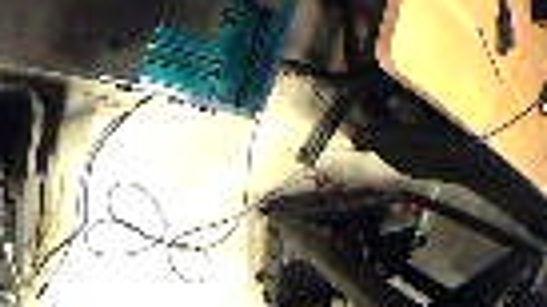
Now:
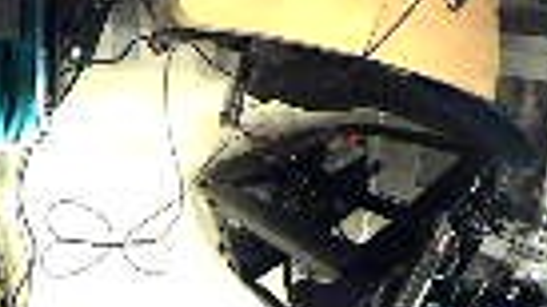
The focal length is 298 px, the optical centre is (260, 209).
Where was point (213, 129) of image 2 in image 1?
[288, 162]
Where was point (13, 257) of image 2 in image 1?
[62, 219]
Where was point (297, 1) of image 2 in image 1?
[457, 79]
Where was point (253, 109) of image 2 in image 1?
[332, 155]
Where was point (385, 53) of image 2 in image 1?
[494, 141]
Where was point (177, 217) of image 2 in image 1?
[229, 234]
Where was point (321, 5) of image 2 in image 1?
[469, 88]
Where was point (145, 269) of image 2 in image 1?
[182, 273]
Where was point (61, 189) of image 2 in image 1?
[132, 172]
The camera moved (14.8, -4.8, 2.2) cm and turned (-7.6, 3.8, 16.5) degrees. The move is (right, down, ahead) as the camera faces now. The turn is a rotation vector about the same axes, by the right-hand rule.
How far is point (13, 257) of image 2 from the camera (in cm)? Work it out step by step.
Match in image 1: (62, 219)
Lens distortion: too large to triangulate
Estimated depth: about 86.4 cm
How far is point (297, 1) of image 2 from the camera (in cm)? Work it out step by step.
Match in image 1: (457, 79)
Lens distortion: too large to triangulate
Estimated depth: about 33.3 cm
